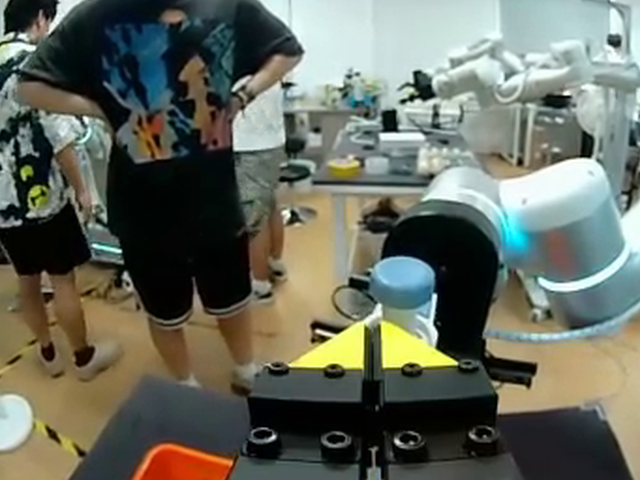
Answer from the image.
**I'd like the distance from the camera to the spot at (291, 23). Tell me briefly.**
4.41 m.

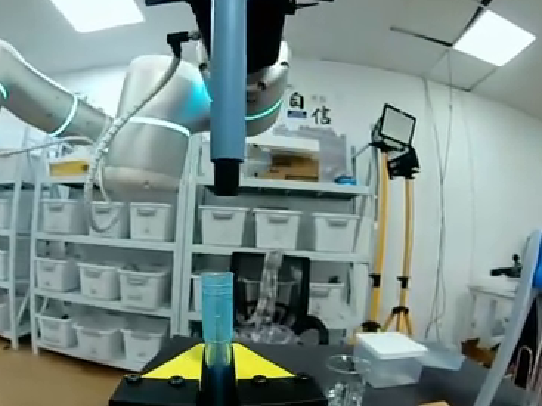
**I'd like the distance from the camera to the spot at (381, 319). Tell me briefly.**
2.23 m.

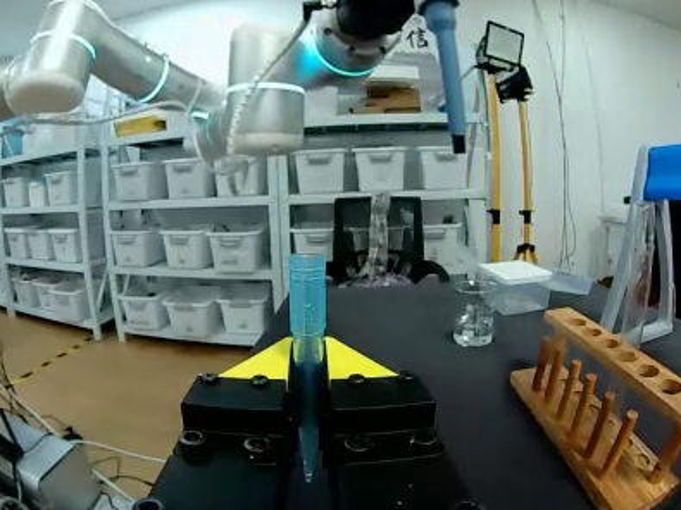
**I'd like the distance from the camera to the spot at (69, 309). Tell me briefly.**
2.08 m.

